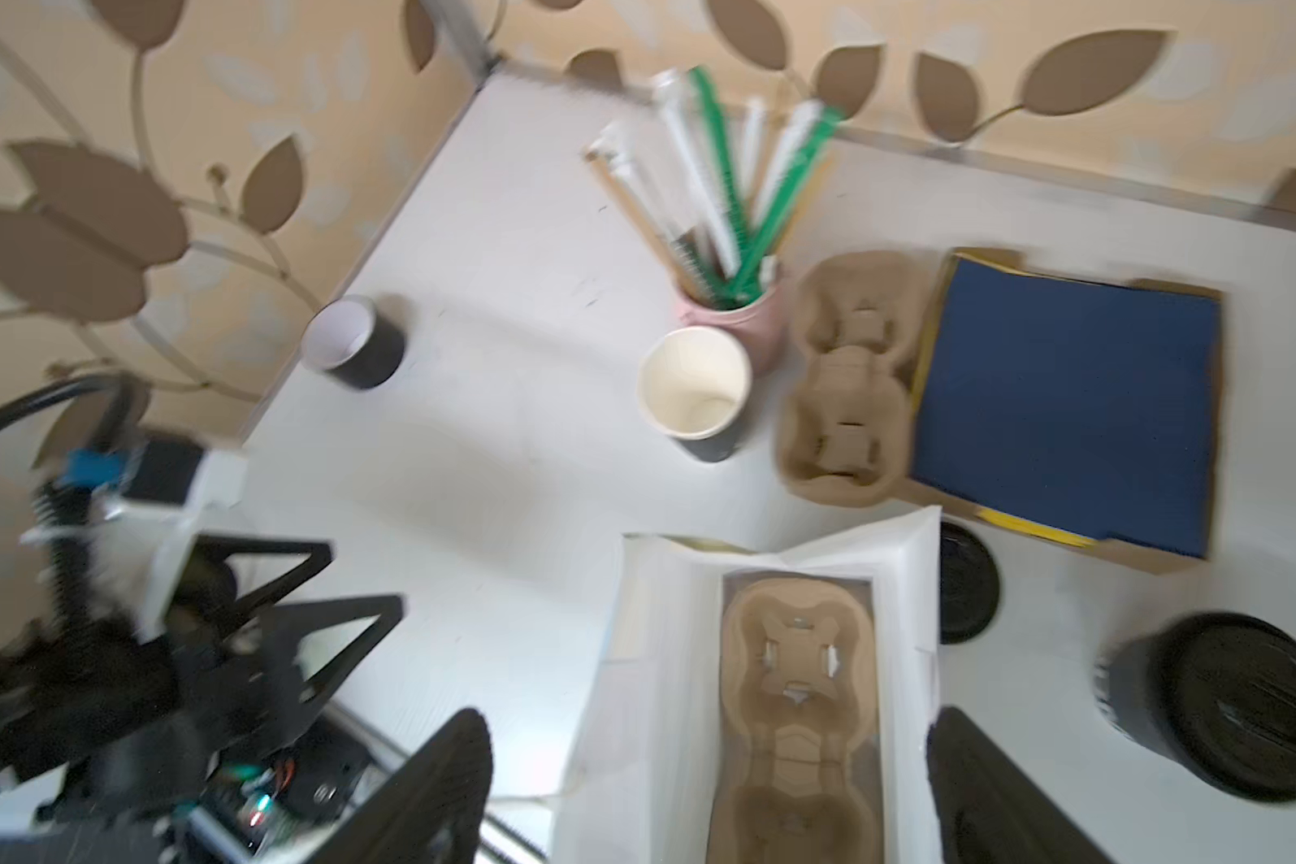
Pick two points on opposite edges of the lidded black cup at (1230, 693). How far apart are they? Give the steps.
Actual size ≈ 8.7 cm
Opposite edges: (1187, 769), (1271, 624)
Apparent size = √((1271 - 1187)² + (769 - 624)²) = 168 px
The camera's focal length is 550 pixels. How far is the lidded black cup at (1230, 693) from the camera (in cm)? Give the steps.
Distance = focal length · actual size / apparent size = 550 · 8.7 / 168 = 28.5 cm
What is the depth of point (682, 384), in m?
0.439
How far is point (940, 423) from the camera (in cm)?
43.7
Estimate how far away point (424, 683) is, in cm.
49.0
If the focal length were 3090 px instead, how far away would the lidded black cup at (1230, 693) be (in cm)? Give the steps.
Distance = focal length · actual size / apparent size = 3090 · 8.7 / 168 = 160.0 cm
